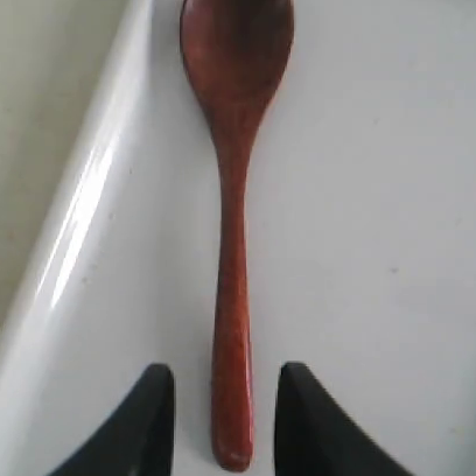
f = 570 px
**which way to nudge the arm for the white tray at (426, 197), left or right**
Hmm, right.

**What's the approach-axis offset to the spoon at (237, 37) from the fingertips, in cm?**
Still 12.5 centimetres.

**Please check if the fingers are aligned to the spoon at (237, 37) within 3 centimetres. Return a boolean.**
False

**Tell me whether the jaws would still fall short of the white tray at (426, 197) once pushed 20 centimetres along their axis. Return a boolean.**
False

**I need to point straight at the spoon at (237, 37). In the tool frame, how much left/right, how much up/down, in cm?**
It's 0.5 centimetres to the right and 7.2 centimetres up in the gripper's frame.

